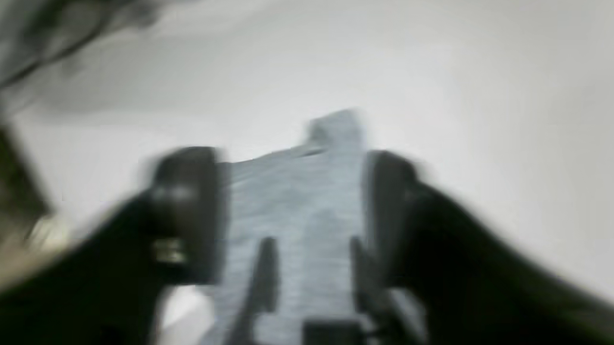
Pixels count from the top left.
Q1. Do you think the point at column 512, row 78 or the point at column 46, row 20 is closer to the camera? Answer in a sentence.
A1. The point at column 512, row 78 sits closer.

Q2. Please compute the straight-line distance between the point at column 512, row 78 and the point at column 256, row 81. Tell me briefly.
A2. Best guess: 25.3 cm.

Q3. Now determine: the point at column 156, row 16 or the point at column 322, row 325, which is farther from the camera? Answer in a sentence.
A3. That's the point at column 156, row 16.

Q4. Please determine how far apart the point at column 571, row 220 and the point at column 613, row 211 are. Answer in a sentence.
A4. It comes to 3.7 cm.

Q5. Determine the distance from the point at column 322, row 325 to the point at column 156, row 16. Tell me briefly.
A5. Just about 38.0 cm.

Q6. The point at column 571, row 220 — depth? Tell me briefly.
A6. 28.7 cm.

Q7. Guess how far the point at column 256, row 81 is from the lens. Answer in a sentence.
A7. It's 34.7 cm away.

Q8. Depth reading at the point at column 613, row 211? Tell me briefly.
A8. Roughly 28.8 cm from the viewpoint.

